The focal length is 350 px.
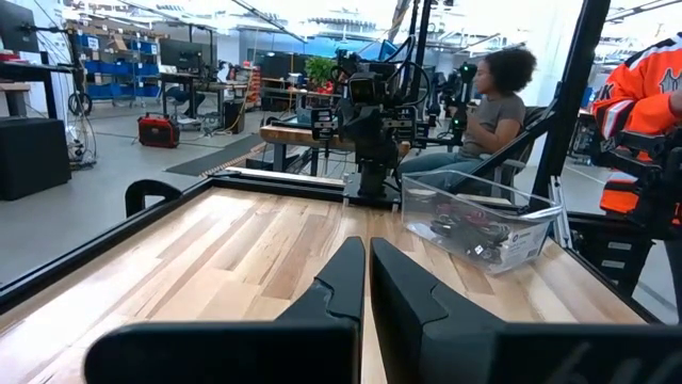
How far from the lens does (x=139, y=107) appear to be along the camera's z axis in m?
5.51

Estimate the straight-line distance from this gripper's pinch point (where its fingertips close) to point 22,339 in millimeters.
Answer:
396

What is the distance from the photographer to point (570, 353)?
3.6 cm

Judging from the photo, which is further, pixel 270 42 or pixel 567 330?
pixel 270 42

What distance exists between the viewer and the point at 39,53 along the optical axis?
11.552 ft

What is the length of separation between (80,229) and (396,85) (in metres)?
2.60

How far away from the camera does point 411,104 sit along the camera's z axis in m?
0.60

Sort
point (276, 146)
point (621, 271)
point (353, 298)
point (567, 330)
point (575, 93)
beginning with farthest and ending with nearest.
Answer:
1. point (276, 146)
2. point (621, 271)
3. point (575, 93)
4. point (353, 298)
5. point (567, 330)

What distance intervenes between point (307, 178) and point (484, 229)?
0.49 m

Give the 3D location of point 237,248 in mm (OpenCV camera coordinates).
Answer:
(-165, 82, 535)

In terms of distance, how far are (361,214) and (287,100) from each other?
4713 mm

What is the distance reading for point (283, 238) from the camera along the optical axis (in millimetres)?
578

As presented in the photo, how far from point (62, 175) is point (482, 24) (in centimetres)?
483.9

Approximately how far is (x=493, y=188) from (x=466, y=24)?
4313 millimetres

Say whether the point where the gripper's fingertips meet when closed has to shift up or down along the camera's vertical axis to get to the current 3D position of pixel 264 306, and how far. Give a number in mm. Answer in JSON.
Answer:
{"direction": "down", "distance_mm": 112}

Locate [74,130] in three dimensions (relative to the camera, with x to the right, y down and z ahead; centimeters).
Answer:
(-293.4, -69.8, 371.7)

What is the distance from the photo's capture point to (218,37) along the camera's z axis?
5.04 m

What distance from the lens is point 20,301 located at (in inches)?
14.50

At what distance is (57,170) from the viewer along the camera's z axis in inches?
121.04

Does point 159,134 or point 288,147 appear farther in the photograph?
point 159,134

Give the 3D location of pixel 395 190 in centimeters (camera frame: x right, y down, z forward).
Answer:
(11.8, -1.0, 77.9)

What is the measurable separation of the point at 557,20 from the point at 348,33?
2.55 m

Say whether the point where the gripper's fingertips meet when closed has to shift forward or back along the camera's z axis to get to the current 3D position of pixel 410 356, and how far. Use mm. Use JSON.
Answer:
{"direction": "back", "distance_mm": 44}

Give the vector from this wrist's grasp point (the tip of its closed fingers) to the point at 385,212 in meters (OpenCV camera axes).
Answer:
(0.079, 0.019, 0.629)

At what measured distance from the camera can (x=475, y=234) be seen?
1.754 feet

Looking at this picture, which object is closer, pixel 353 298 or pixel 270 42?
pixel 353 298

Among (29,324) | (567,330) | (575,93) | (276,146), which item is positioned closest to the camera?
(567,330)
